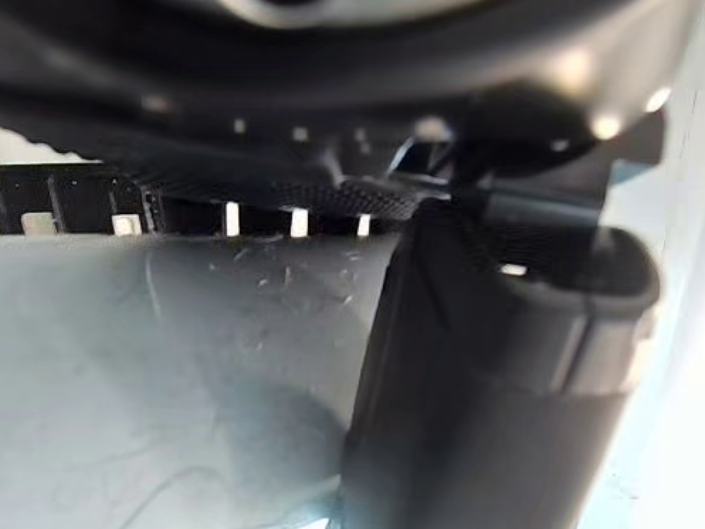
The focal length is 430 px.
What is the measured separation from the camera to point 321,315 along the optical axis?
0.312 feet

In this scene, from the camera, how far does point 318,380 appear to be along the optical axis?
3.50 inches

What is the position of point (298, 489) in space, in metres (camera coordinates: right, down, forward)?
(-0.011, 0.044, 0.079)

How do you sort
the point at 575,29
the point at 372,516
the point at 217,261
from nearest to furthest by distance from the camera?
the point at 575,29
the point at 372,516
the point at 217,261

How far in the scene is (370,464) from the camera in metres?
0.066

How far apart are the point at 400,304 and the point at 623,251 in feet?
0.096

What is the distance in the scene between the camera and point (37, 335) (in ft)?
0.251

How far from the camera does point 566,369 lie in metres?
0.049

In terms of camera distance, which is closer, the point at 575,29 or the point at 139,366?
the point at 575,29

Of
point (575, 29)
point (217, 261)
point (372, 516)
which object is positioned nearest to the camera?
point (575, 29)

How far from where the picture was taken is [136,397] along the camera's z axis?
0.078 m

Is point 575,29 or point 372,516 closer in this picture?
point 575,29

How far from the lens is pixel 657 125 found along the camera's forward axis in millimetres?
57

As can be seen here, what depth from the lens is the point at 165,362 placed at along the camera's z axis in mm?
82

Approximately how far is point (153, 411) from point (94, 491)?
0.016m

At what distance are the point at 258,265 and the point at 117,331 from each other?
0.031m

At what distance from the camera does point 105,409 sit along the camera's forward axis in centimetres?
7.6

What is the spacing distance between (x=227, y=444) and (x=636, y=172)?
78 millimetres

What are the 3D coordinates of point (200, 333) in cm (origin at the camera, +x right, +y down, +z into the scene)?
(-3.1, 1.4, 8.6)

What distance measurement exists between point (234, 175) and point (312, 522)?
0.212 feet

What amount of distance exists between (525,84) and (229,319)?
2.64 inches

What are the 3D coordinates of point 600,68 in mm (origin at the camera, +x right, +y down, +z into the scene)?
(26, -20, 48)

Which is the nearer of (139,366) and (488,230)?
(488,230)
